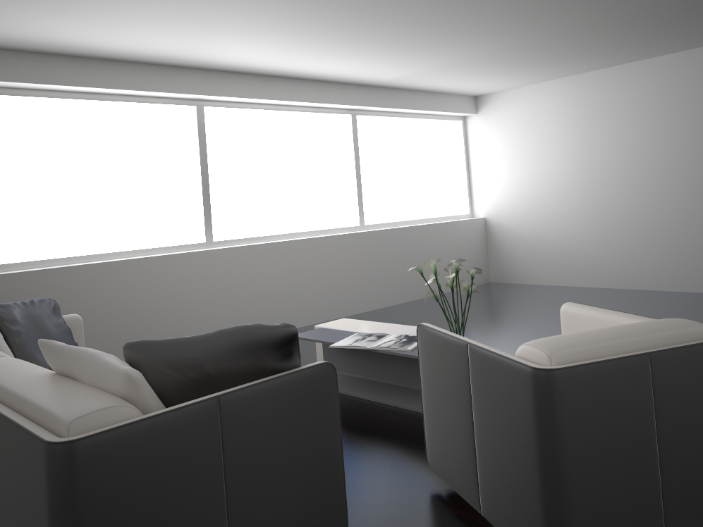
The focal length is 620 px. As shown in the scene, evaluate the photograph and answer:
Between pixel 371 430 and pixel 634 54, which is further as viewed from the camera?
pixel 634 54

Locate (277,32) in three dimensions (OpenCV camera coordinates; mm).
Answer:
(-552, -1717, 4454)

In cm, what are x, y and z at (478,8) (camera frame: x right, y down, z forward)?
(91, -181, 424)

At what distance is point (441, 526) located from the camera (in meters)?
2.35

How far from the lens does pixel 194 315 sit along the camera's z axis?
5.50 meters

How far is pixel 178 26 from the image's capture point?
4.14 m

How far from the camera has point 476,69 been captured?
6.35 m

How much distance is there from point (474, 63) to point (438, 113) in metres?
1.72

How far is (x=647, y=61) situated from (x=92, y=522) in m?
6.78

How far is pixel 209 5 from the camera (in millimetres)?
3769

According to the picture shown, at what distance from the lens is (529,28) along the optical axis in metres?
4.87

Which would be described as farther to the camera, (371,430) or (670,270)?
(670,270)

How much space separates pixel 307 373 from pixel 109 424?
2.06 feet

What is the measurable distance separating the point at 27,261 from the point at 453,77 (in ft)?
14.9

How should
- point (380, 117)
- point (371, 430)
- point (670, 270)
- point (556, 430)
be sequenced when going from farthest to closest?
point (380, 117)
point (670, 270)
point (371, 430)
point (556, 430)

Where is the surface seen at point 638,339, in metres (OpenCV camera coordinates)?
(0.90, 0.23, 1.98)

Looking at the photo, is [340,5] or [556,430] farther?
[340,5]

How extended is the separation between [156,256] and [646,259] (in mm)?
5092

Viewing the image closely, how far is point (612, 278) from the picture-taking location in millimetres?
7124

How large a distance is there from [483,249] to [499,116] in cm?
176

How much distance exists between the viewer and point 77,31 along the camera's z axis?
409cm

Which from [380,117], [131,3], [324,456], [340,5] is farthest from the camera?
[380,117]

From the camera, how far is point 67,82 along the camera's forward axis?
4.70 metres
